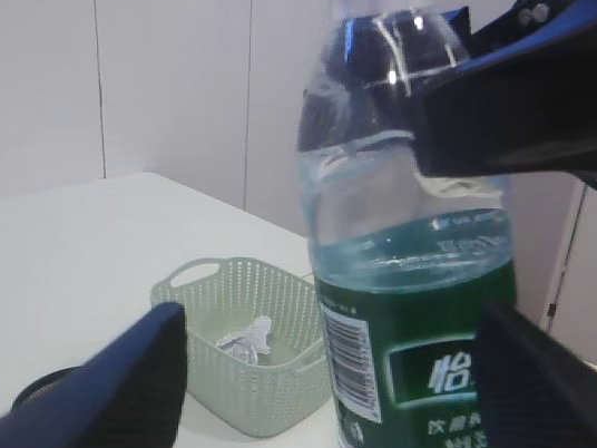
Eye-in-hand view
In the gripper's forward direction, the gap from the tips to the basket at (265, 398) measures 29.3 centimeters.
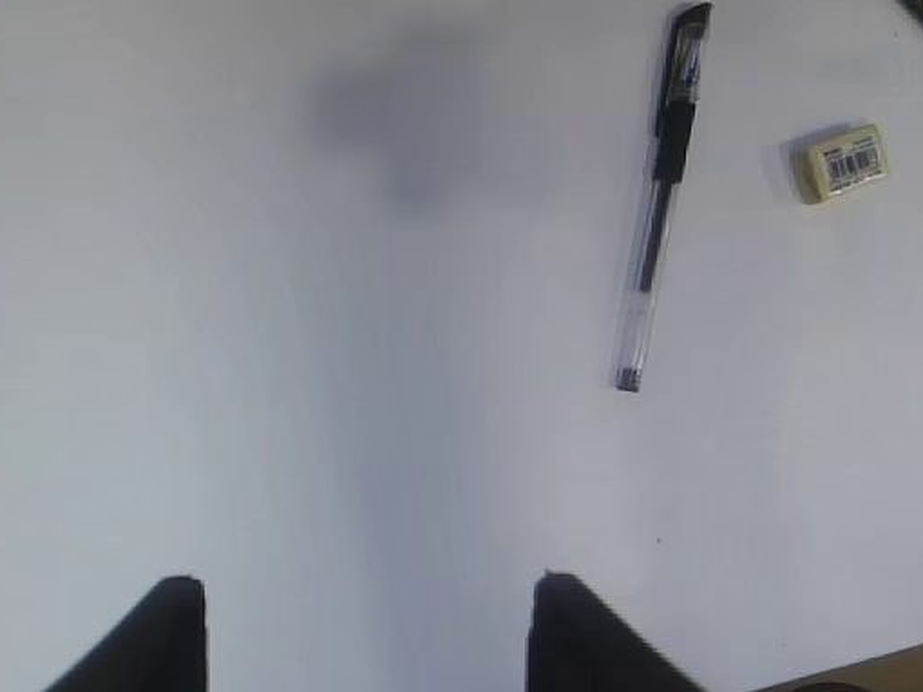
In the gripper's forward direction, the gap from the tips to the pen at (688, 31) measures 27.3 centimeters.
